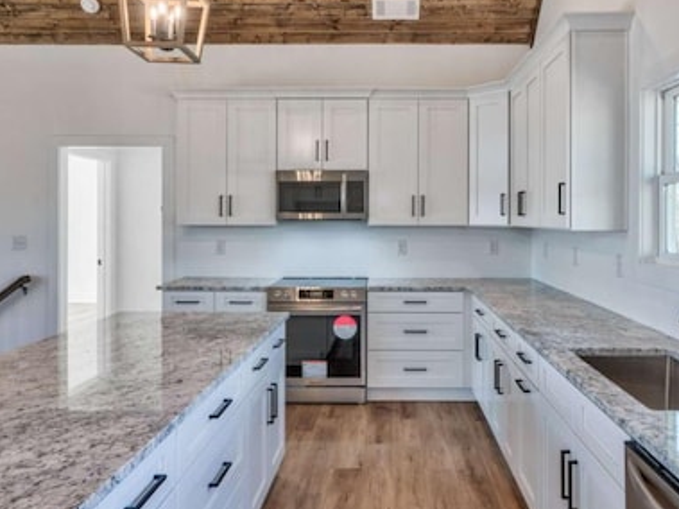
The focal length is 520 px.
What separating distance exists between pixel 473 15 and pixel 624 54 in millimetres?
1968

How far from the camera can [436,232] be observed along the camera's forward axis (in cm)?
465

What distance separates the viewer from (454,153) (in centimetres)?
423

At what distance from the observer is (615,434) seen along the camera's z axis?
57.4 inches

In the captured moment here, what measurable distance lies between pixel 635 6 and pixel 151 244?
5621mm

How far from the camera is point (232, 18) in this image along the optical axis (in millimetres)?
4418

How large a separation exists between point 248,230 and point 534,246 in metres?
2.57

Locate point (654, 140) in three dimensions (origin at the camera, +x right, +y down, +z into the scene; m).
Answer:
(1.61, -0.58, 2.51)

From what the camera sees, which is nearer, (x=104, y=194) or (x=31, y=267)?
(x=31, y=267)

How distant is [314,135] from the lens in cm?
429

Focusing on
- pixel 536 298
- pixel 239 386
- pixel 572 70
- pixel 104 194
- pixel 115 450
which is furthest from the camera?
pixel 104 194

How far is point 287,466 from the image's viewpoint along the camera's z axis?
3.19 m

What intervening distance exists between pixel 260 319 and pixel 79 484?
5.40 feet

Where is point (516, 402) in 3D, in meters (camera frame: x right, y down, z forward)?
(0.90, 0.74, 2.62)

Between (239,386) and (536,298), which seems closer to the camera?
(239,386)

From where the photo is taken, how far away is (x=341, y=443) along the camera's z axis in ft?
11.4

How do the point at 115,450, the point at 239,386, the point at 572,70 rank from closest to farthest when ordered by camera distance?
the point at 115,450 < the point at 239,386 < the point at 572,70

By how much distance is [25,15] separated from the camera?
14.7 ft

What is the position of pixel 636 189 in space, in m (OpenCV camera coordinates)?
(1.56, -0.34, 2.59)

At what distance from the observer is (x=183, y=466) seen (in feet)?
5.04

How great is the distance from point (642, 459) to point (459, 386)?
285 centimetres

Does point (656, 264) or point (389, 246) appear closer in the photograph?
point (656, 264)

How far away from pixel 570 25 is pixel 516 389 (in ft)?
6.32
